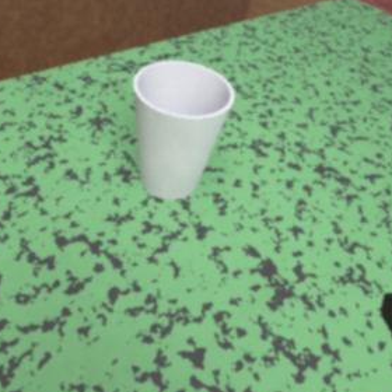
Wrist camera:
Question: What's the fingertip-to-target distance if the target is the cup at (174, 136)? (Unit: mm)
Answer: 224mm.

